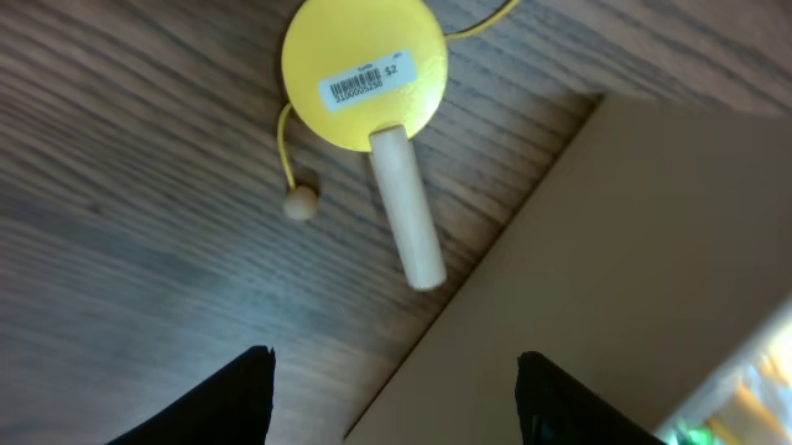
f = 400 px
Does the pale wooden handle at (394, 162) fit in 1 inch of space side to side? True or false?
true

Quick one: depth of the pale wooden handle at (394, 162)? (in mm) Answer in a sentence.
From the lens, the pale wooden handle at (394, 162) is about 131 millimetres away.

